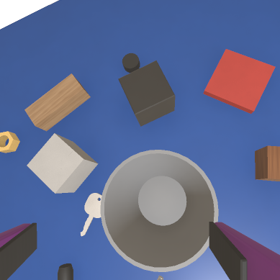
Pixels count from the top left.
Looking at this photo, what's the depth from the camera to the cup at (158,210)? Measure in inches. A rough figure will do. Somewhere near 10 in.
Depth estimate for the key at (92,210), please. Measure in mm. About 261 mm.
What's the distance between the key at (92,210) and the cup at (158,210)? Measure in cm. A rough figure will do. ~8 cm
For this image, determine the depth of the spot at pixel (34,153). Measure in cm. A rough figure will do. It's 29 cm away.
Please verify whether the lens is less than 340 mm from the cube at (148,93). yep
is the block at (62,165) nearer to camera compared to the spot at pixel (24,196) yep
